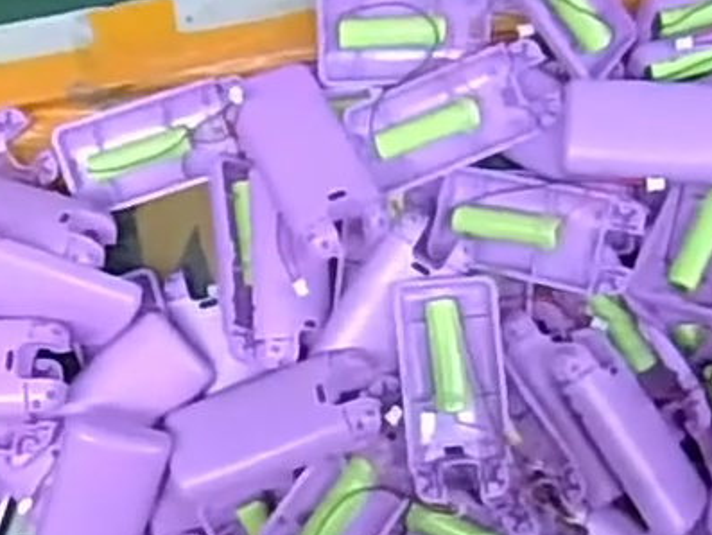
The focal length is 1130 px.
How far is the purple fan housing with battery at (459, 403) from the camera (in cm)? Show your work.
Endpoints: (443, 275), (463, 499)
Real span: about 9.9 cm
Span in pixels = sqrt((463 - 443)^2 + (499 - 275)^2) = 225 px
Depth = focal length * real span / span in pixels = 1130 * 9.9 / 225 = 49.7 cm
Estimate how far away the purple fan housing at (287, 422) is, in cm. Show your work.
Endpoints: (169, 481), (383, 380)
Real span: about 10.4 cm
Span in pixels = sqrt((383 - 169)^2 + (481 - 380)^2) = 237 px
Depth = focal length * real span / span in pixels = 1130 * 10.4 / 237 = 49.6 cm
